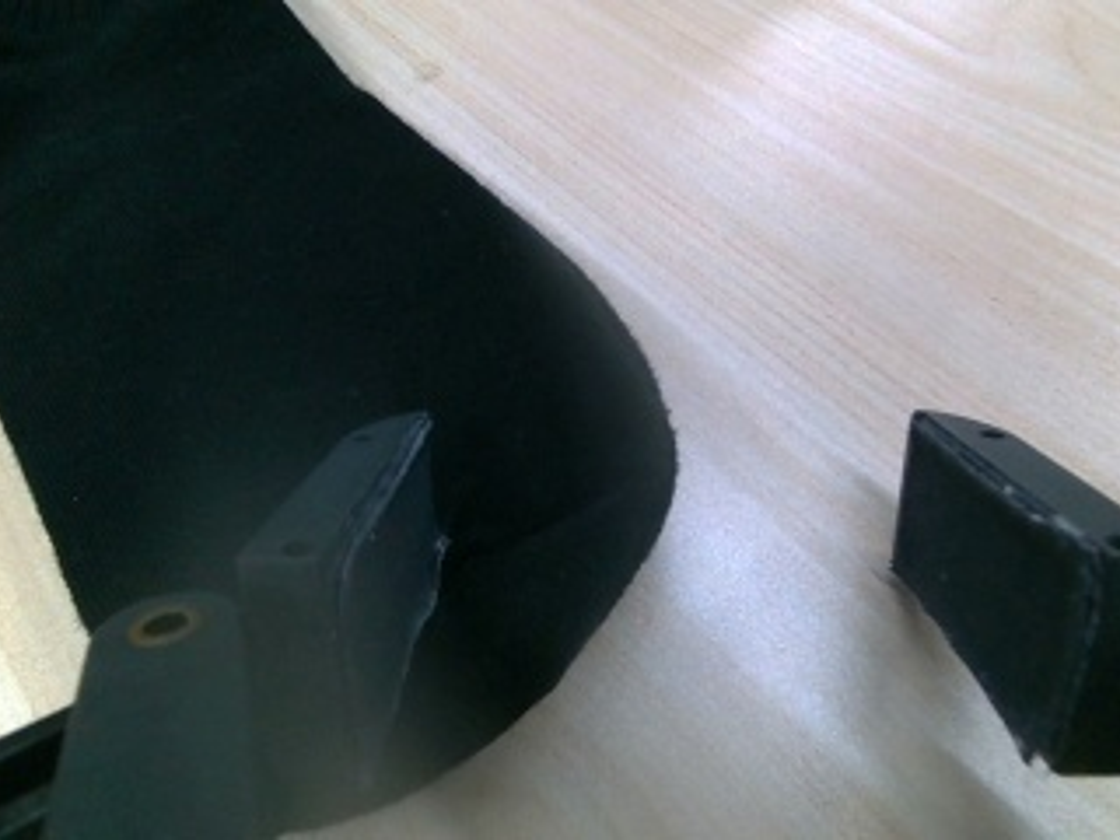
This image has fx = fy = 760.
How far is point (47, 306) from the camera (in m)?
0.133
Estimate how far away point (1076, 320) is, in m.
0.123
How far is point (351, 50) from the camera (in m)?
0.163
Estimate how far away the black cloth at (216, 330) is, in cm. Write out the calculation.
Physical size ~ 9.3 cm
Opposite edges: (47, 522), (400, 124)
Size in pixels = sqrt((400 - 47)**2 + (522 - 124)**2) = 532 px
Depth = focal length * physical size / size in pixels = 760 * 9.3 / 532 = 13.3 cm
